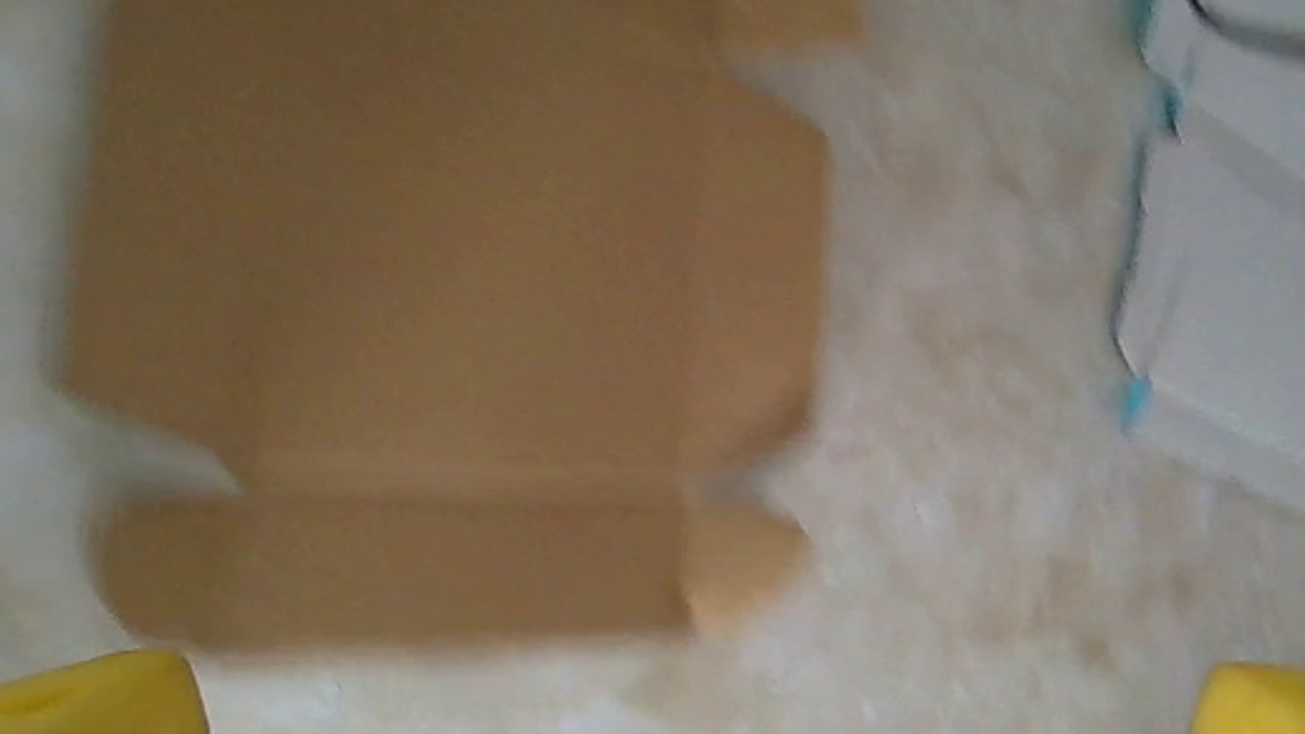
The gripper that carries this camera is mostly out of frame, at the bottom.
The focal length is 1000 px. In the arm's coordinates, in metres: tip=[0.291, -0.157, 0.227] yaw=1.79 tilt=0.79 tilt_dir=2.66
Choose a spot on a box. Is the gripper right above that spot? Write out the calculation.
Box: at (427, 263)
Spot straight below the gripper: (272, 542)
Error right in the picture: about 0.041 m
Error up in the picture: about 0.082 m
Picture right, in the arm's axes = (cos(yaw), sin(yaw)) = (cos(1.79), sin(1.79)) = (-0.217, 0.976)
Picture up, in the arm's axes = (-sin(yaw), cos(yaw)) = (-0.976, -0.217)
Move = error right * picture right + error up * picture up = 0.041 * (-0.217, 0.976) + 0.082 * (-0.976, -0.217) = (-0.089, 0.022) m
Target = tip + move = (0.291, -0.157) + (-0.089, 0.022) = (0.202, -0.135) m
Distance to move = sqrt((-0.089)^2 + 0.022^2) = 0.092 m
Lined up (within 0.02 m)? 0.092 >= 0.02, so no
